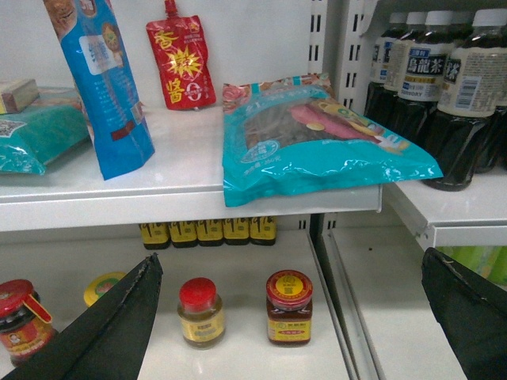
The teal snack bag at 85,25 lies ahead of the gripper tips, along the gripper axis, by 10.2 inches.
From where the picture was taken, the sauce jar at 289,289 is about 18.8 inches away.
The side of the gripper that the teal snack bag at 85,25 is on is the left.
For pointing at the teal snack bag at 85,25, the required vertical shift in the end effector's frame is up.
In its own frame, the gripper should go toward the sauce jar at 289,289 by 1.5 inches right and 11.4 inches down.
